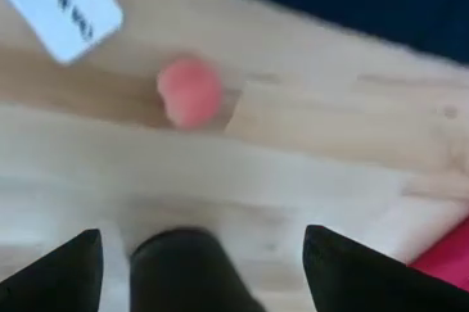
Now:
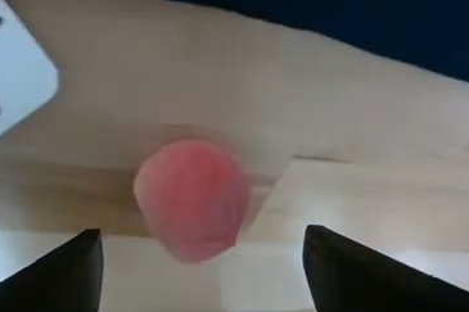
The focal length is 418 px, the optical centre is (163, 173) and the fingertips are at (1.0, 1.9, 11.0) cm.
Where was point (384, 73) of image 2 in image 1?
[300, 27]
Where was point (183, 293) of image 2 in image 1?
[184, 179]
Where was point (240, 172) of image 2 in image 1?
[217, 84]
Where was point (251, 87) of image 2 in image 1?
[223, 30]
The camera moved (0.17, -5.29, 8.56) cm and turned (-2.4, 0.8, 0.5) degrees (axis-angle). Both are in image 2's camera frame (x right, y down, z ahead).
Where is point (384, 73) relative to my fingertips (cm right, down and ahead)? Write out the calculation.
In image 1: (300, 27)
Lens distortion: small
Corrected for the turn = (300, 27) rotated by (2.4, -0.8, -0.5) degrees = (294, 7)
Parallax in x = 294 - 384 = -90 px
Pixels from centre = 294 - 163 = 131 px
Depth = (focal length · move right - pixels from centre · move ahead) / parallax = (418 · 0.17 - 131 · 8.56) / (-90) = (71.06 - 1121.36) / (-90) = -1050.3 / (-90) = 11.7 cm
Right of the camera = (x - centre x) · depth / focal length = (384 - 163) · 11.7 / 418 = 6.2 cm
Down from the camera = (y - centre y) · depth / focal length = (73 - 173) · 11.7 / 418 = -2.8 cm
Offset = (right, down, depth) - fingertips = (6.2, -2.8, 11.7) - (1.0, 1.9, 11.0) = (5.2, -4.7, 0.7) cm
Is that point where the fingertips would close? no
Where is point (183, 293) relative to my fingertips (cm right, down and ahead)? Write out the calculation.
In image 1: (184, 179)
Lens distortion: small
Corrected for the turn = (184, 179) rotated by (2.4, -0.8, -0.5) degrees = (178, 161)
Parallax in y = 161 - 293 = -132 px
Pixels from centre = 161 - 173 = -12 px
Depth = (focal length · move down - pixels from centre · move ahead) / parallax = (418 · (-5.29) - (-12) · 8.56) / (-132) = (-2211.22 - (-102.72)) / (-132) = -2108.5 / (-132) = 16.0 cm
Right of the camera = (x - centre x) · depth / focal length = (183 - 163) · 16.0 / 418 = 0.8 cm
Down from the camera = (y - centre y) · depth / focal length = (293 - 173) · 16.0 / 418 = 4.6 cm
Offset = (right, down, depth) - fingertips = (0.8, 4.6, 16.0) - (1.0, 1.9, 11.0) = (-0.2, 2.7, 5.0) cm
Is that point where the fingertips would close? no
